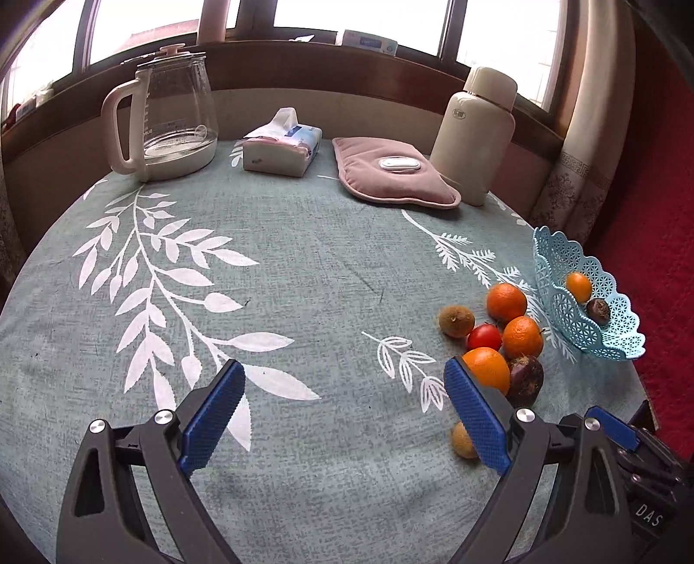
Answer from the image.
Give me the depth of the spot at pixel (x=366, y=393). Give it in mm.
154 mm
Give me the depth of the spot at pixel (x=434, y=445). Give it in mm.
135 mm
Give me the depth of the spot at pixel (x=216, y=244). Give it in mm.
221 mm
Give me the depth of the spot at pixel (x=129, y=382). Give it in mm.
118 mm
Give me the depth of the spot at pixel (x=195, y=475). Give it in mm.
95 mm
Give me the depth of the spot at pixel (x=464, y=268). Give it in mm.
264 mm
